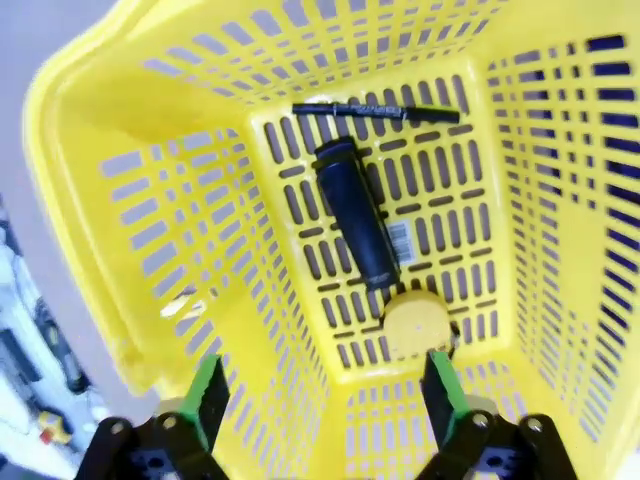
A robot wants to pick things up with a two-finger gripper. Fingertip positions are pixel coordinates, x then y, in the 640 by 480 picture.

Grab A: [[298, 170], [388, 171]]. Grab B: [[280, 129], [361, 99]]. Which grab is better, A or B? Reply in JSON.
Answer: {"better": "A", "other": "misses"}

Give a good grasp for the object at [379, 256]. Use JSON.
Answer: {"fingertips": [[327, 219], [389, 199]]}

